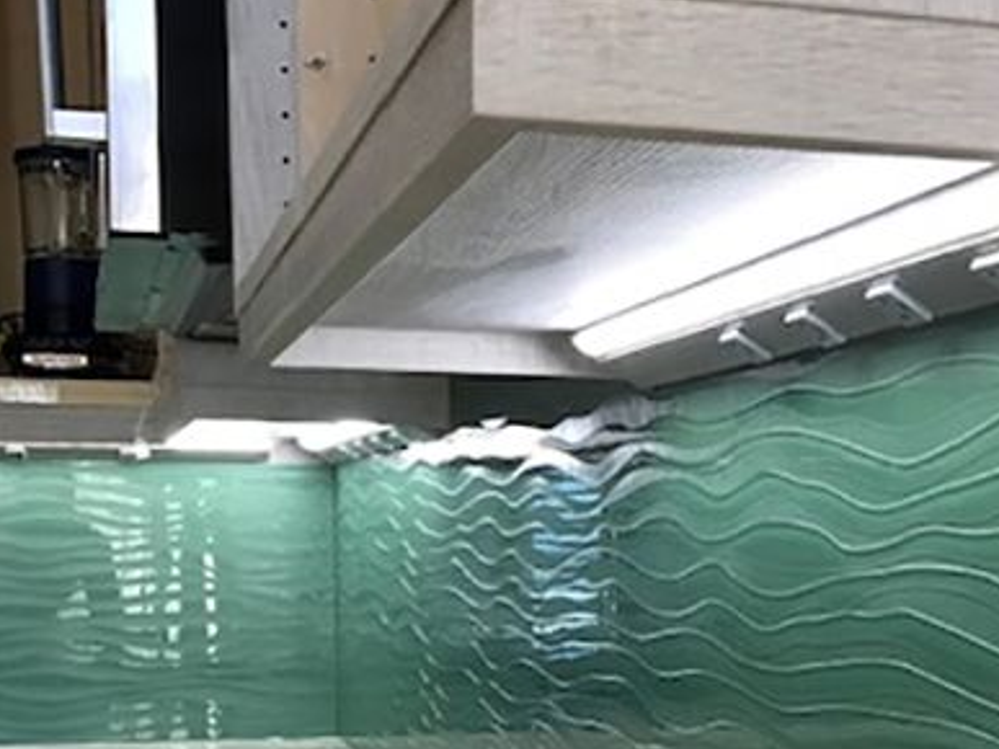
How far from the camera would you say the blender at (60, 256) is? approximately 14.1 ft
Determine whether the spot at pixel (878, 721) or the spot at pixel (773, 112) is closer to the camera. the spot at pixel (773, 112)
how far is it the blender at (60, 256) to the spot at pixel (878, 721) approximately 8.0 ft
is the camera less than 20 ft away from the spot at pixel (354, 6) yep
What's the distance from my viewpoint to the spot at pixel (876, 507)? approximately 7.5 ft
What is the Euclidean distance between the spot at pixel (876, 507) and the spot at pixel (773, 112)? approximately 2.5 ft
